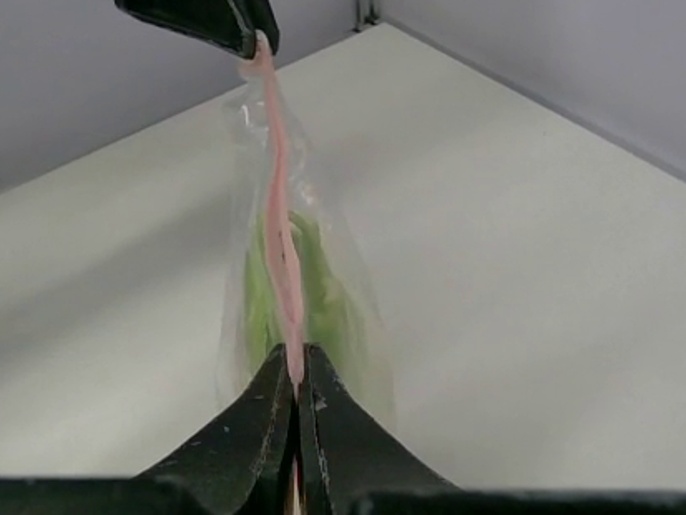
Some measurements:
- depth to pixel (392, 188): 677 mm
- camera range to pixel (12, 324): 577 mm
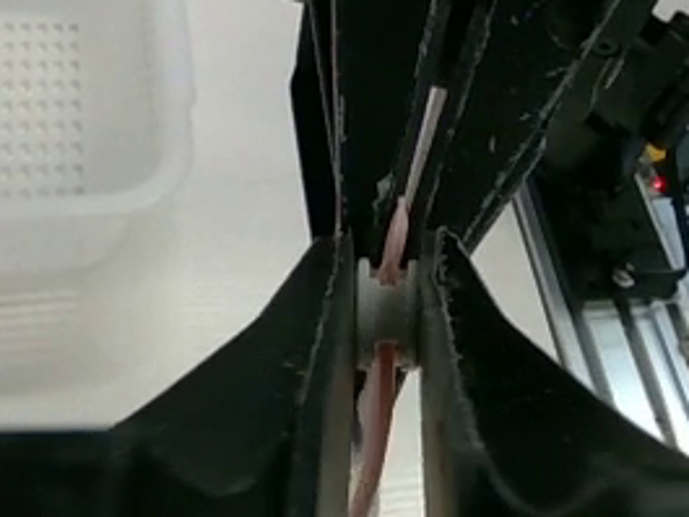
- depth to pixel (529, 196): 619 mm
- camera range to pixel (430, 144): 152 mm
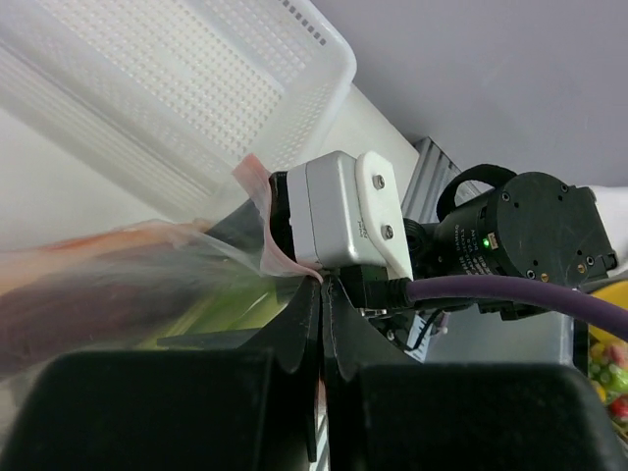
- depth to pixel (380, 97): 699 mm
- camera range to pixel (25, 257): 304 mm
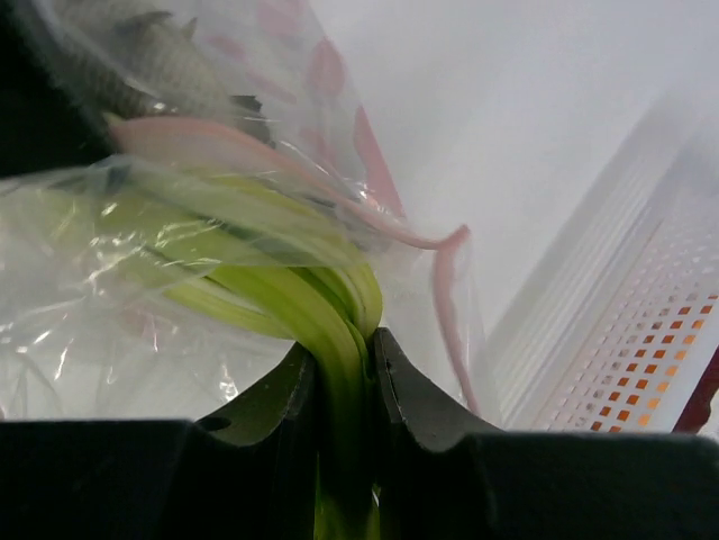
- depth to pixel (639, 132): 341 mm
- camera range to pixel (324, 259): 125 mm
